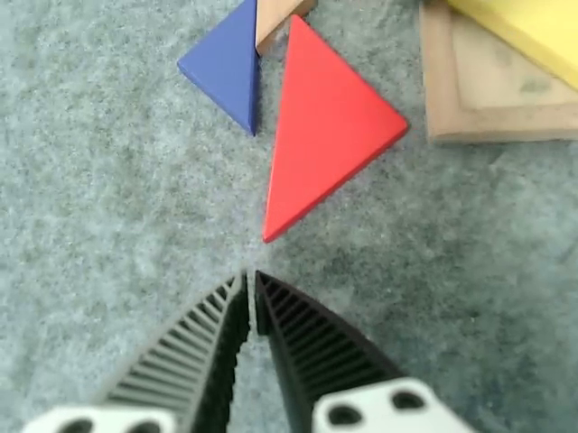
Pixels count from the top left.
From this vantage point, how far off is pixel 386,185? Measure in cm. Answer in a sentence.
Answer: The estimated depth of pixel 386,185 from the camera is 15.4 centimeters.
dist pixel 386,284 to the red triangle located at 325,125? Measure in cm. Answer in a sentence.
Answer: The direct distance between pixel 386,284 and the red triangle located at 325,125 works out to 6.3 centimeters.
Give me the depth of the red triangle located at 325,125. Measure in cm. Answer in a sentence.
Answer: The estimated depth of the red triangle located at 325,125 from the camera is 15.3 centimeters.
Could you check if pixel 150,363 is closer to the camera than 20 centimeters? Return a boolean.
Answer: true
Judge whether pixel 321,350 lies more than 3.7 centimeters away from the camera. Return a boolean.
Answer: true
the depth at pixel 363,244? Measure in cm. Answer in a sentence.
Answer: From the viewpoint of this photo, pixel 363,244 is 15.0 centimeters away.
